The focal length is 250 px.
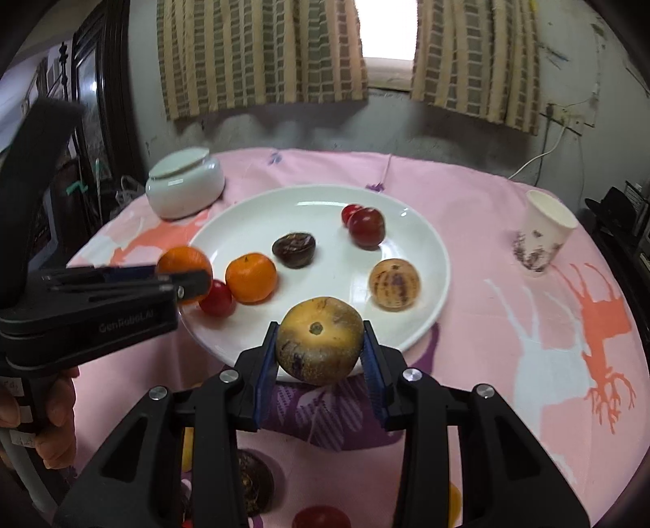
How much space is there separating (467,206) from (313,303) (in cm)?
32.0

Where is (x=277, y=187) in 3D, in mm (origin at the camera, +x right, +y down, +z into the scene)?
(-67, -119, 366)

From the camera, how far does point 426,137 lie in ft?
2.570

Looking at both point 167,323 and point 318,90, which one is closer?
point 167,323

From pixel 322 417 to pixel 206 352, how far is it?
105 millimetres

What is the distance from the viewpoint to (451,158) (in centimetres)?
80.1

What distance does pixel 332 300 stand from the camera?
11.1 centimetres

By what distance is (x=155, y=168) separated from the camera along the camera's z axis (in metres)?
0.314

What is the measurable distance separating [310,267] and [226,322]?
0.316 feet

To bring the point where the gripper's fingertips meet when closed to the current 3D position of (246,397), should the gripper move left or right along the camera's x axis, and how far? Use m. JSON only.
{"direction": "left", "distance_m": 0.025}

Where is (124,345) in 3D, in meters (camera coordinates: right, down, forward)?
(-0.078, 0.032, 0.072)

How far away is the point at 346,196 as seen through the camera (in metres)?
0.310

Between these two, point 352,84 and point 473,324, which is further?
point 352,84

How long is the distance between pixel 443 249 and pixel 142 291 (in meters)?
0.227

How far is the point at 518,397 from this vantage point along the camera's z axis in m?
0.129

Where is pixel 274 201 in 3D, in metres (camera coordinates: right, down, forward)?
(-0.060, -0.082, 0.309)

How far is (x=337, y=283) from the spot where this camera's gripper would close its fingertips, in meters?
0.101

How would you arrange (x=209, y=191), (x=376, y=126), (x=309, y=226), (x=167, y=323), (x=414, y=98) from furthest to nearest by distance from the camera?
1. (x=376, y=126)
2. (x=414, y=98)
3. (x=209, y=191)
4. (x=309, y=226)
5. (x=167, y=323)

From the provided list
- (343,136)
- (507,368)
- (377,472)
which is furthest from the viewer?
(343,136)

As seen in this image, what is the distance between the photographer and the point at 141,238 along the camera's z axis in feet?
1.021

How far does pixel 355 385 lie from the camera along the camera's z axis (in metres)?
0.159

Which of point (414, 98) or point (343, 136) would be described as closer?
point (414, 98)

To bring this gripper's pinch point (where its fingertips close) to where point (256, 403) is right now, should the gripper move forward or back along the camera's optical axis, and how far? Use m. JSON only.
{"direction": "back", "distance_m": 0.062}

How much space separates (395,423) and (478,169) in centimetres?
102.2

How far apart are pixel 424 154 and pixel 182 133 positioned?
45.06 inches

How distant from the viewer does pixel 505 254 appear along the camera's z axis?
244 millimetres

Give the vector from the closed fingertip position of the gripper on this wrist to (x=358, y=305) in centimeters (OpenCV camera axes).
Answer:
(2.9, -0.3, 7.8)
